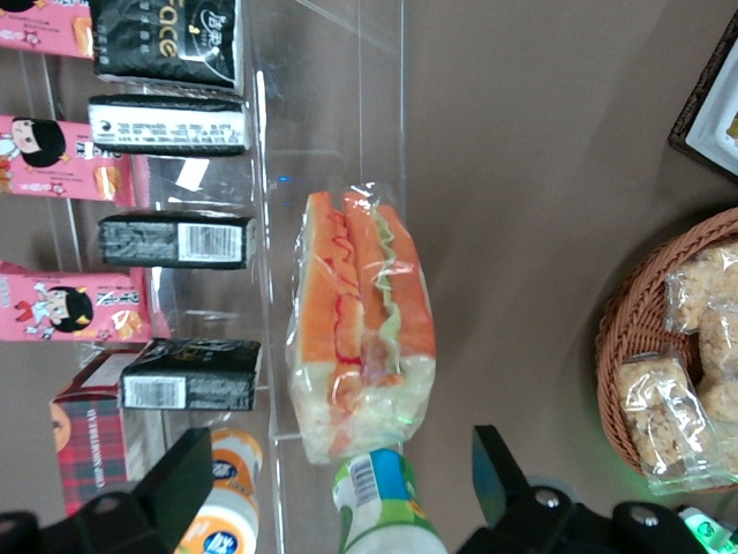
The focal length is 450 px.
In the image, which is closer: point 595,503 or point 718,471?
point 718,471

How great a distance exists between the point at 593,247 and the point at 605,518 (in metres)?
0.37

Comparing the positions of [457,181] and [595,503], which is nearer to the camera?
[457,181]

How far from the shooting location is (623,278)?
1.421 ft

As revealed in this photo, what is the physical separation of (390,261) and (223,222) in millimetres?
103

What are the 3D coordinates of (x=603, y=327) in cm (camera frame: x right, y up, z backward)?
(22.3, -4.8, -43.0)

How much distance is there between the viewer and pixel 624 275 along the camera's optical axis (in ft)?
1.42

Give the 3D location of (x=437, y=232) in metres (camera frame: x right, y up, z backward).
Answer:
(0.057, 0.040, -0.398)

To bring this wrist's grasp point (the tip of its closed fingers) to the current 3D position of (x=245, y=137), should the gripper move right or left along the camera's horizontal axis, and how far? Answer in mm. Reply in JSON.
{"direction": "left", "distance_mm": 56}

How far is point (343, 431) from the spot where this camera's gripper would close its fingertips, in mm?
20

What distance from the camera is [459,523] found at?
0.48 metres

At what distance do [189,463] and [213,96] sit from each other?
20.7 cm

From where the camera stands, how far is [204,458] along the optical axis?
0.441 feet

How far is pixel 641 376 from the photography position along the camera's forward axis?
1.348 feet

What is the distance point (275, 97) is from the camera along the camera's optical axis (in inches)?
13.88

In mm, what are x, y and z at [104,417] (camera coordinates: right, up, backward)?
(-172, -89, -281)

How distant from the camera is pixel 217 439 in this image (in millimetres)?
306

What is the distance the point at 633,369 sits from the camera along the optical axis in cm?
41.5

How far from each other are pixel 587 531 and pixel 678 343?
0.42 m

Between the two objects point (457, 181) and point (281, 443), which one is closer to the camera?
point (457, 181)

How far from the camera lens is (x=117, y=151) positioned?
220mm

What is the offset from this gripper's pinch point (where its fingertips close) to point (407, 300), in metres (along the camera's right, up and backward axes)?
(0.022, 0.045, -0.008)

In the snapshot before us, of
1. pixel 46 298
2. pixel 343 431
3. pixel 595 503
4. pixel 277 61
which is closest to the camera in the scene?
pixel 343 431

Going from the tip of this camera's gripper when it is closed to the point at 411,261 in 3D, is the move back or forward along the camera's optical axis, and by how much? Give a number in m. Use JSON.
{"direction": "forward", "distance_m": 0.032}

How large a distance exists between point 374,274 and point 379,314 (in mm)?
23

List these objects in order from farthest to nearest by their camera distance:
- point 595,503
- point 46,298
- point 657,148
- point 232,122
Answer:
point 595,503 > point 657,148 > point 46,298 > point 232,122

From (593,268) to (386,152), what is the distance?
0.23 metres
